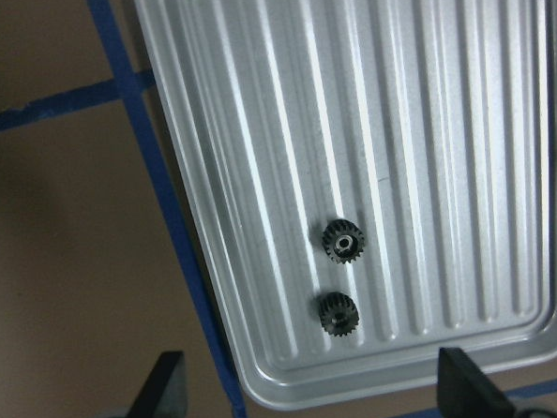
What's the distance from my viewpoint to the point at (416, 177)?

About 23.0 cm.

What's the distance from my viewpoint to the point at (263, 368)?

About 26.4 cm.

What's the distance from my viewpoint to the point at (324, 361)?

About 26.5 cm.

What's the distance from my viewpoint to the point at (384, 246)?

About 24.2 cm.

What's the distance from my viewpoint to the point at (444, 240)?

About 24.2 cm.

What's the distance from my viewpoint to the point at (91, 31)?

About 20.5 cm.

